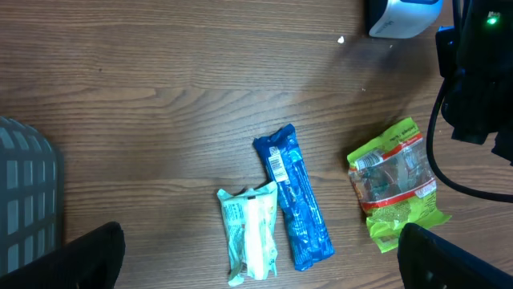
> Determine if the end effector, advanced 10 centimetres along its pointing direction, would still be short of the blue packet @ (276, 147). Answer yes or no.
yes
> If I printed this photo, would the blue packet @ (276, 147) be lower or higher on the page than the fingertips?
higher
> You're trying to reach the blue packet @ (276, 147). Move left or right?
right
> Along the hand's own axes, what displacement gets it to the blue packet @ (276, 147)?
right 2.7 centimetres / down 8.6 centimetres / forward 24.6 centimetres
